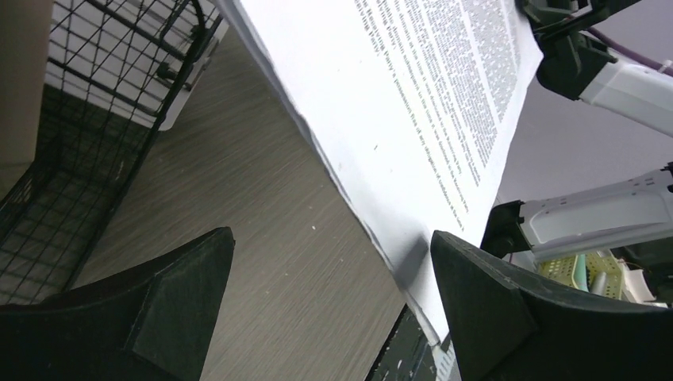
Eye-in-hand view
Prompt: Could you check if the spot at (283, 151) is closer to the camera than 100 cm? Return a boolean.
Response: true

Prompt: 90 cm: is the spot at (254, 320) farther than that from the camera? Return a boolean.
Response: false

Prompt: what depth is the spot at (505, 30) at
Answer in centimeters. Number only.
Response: 25.7

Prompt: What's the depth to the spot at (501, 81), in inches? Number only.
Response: 9.3

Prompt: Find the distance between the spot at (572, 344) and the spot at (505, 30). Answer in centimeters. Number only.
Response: 26.2

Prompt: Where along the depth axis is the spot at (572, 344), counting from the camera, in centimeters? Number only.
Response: 6.0

